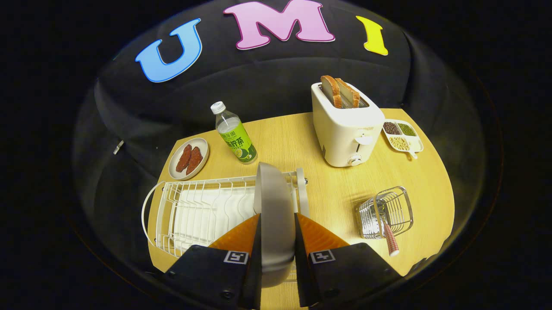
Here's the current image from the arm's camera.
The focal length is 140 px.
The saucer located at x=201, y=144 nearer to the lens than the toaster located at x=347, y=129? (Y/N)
N.

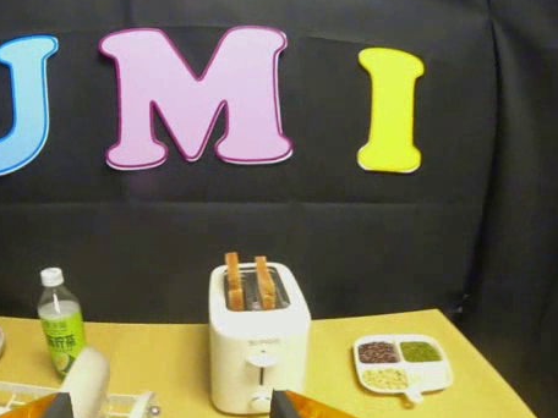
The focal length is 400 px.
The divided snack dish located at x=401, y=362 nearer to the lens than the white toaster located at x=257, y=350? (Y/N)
N.

